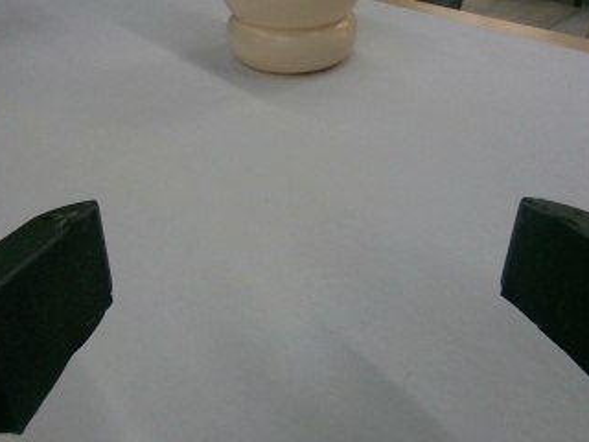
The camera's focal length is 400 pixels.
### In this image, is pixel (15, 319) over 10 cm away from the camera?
no

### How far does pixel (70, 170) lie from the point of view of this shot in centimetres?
21.6 cm

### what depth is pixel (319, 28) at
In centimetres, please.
28.2 cm

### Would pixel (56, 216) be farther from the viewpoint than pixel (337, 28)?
no

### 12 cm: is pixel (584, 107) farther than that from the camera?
yes

